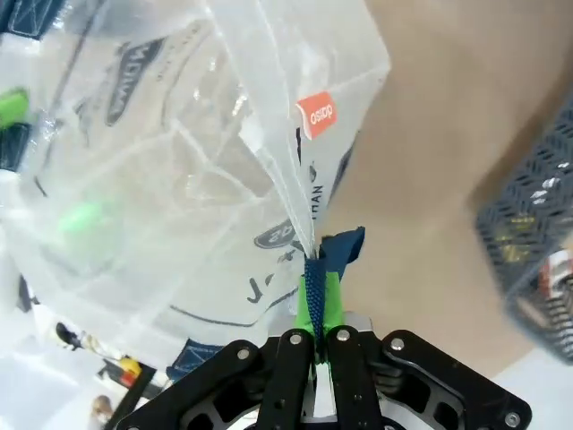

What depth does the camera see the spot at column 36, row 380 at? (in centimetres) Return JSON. {"value_cm": 76.4}
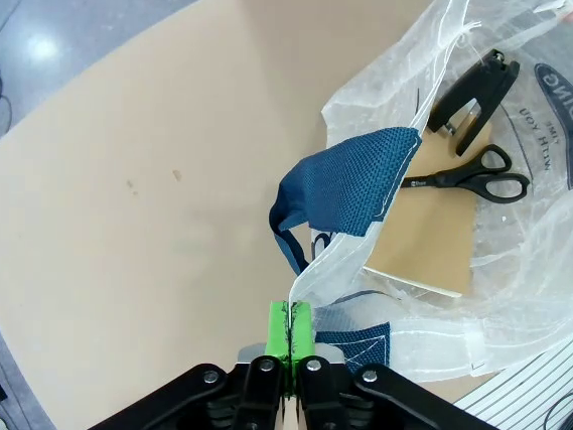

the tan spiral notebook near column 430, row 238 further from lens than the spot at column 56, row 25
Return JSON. {"value": false}
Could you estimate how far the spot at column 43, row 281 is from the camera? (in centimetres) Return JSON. {"value_cm": 40.1}
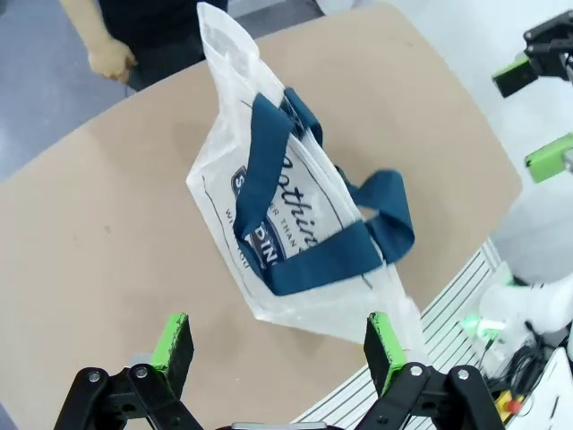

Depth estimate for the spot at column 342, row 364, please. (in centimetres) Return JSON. {"value_cm": 48.0}
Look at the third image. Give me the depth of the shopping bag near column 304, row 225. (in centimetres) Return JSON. {"value_cm": 30.9}
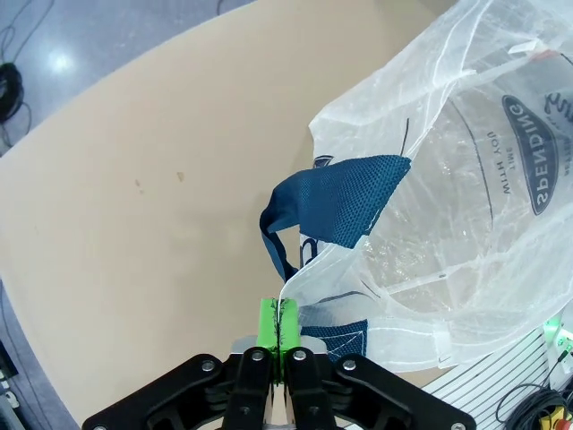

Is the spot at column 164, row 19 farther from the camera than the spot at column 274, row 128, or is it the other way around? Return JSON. {"value": "spot at column 164, row 19"}
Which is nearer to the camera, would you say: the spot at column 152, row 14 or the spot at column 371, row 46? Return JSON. {"value": "spot at column 371, row 46"}
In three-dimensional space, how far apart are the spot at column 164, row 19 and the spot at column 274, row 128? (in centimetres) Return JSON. {"value_cm": 130.7}
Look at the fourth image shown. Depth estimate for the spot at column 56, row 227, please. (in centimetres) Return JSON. {"value_cm": 38.5}
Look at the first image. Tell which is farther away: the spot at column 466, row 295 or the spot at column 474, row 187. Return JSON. {"value": "spot at column 466, row 295"}
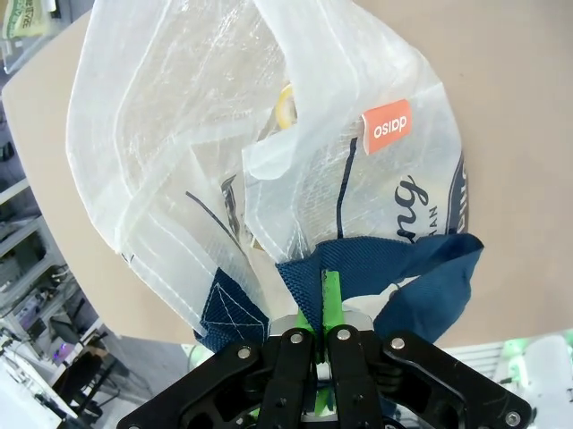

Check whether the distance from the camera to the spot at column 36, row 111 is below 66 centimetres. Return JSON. {"value": true}
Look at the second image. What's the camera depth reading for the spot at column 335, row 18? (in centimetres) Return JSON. {"value_cm": 38.6}
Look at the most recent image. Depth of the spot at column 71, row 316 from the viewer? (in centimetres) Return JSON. {"value_cm": 212.4}
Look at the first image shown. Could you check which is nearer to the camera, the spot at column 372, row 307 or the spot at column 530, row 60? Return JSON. {"value": "spot at column 530, row 60"}
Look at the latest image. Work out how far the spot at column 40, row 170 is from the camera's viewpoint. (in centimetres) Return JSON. {"value_cm": 47.5}
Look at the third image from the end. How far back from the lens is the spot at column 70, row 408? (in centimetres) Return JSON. {"value_cm": 6.9}
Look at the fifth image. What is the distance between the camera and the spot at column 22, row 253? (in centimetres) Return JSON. {"value_cm": 168.9}
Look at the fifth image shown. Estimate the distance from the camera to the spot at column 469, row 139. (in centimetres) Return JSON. {"value_cm": 30.5}
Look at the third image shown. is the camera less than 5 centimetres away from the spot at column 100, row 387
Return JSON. {"value": false}
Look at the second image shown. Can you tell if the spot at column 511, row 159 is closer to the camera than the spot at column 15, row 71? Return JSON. {"value": true}
